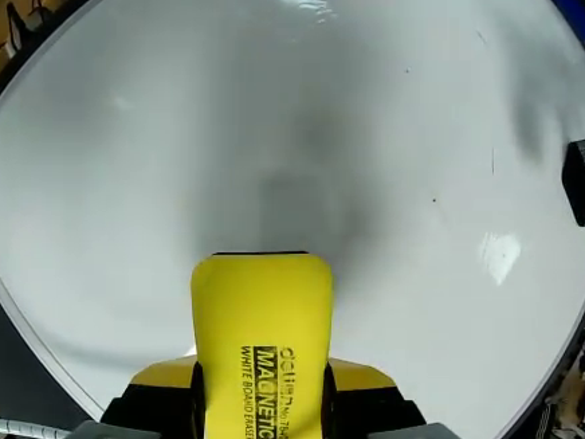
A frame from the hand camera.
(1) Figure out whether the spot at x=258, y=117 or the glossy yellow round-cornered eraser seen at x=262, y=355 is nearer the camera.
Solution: the glossy yellow round-cornered eraser seen at x=262, y=355
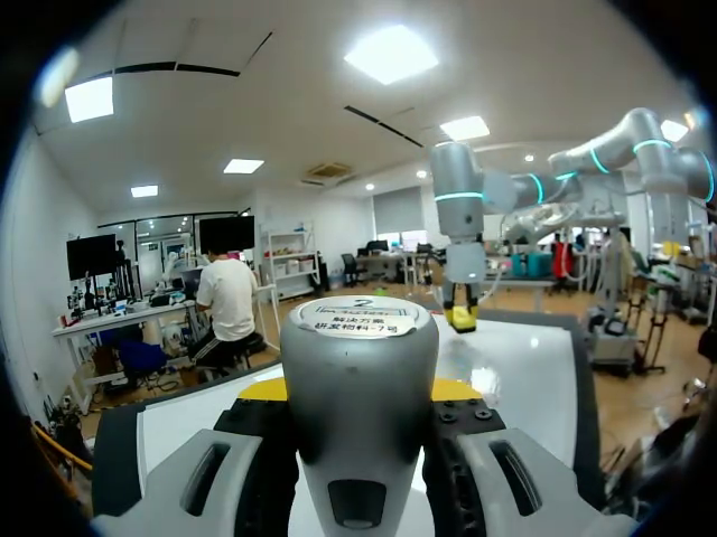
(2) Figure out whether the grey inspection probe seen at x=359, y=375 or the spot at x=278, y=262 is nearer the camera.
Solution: the grey inspection probe seen at x=359, y=375
